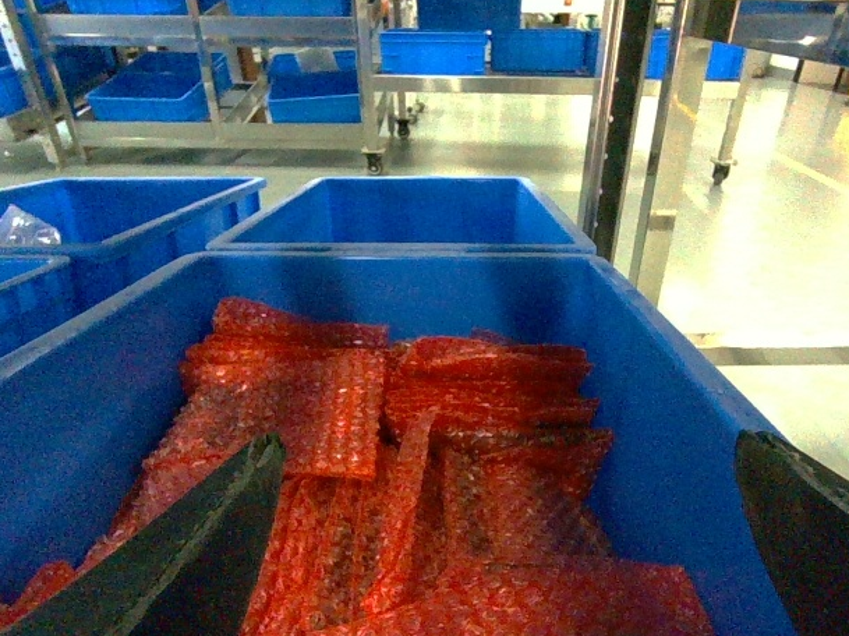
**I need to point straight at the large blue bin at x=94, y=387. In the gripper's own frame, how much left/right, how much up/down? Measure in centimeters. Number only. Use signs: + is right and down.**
-21.8, 11.6

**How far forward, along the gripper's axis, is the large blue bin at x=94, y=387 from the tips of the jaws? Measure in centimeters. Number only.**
17.9

